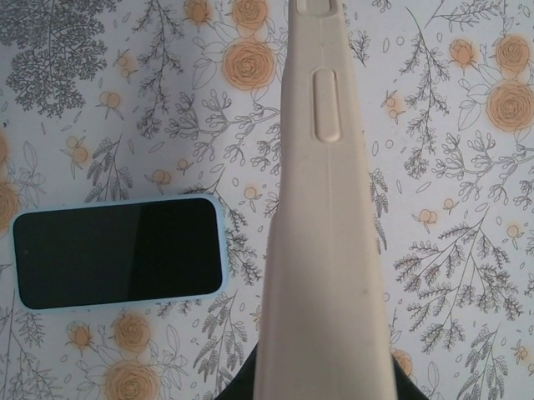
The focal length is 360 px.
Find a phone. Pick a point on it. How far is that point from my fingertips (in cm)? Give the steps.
Where the fingertips would meet: pixel (320, 329), depth ≈ 9.5 cm
Phone: pixel (118, 252), depth ≈ 25.8 cm
Ahead = object depth − fingertip depth = 25.8 − 9.5 = 16.3 cm
Right of the fingertips ≈ -14.2 cm
Down from the fingertips ≈ 0.4 cm
Distance = √(ahead² + right² + down²) = √(16.3² + (-14.2)² + 0.4²) = 21.6 cm
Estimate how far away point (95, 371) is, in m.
0.270
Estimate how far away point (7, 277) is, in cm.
26.7
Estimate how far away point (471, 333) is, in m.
0.277
